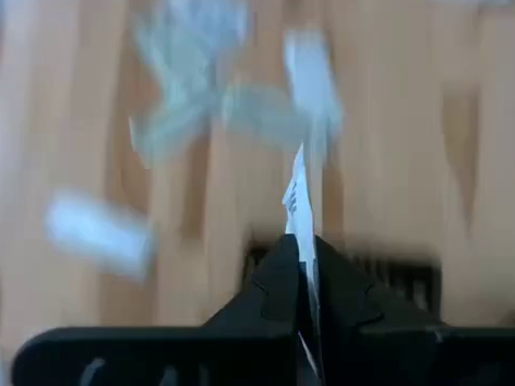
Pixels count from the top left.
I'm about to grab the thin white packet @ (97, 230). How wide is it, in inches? Side to side, the width of the thin white packet @ (97, 230) is about 1.7 inches.
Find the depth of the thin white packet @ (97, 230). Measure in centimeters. The estimated depth of the thin white packet @ (97, 230) from the camera is 27.0 centimeters.
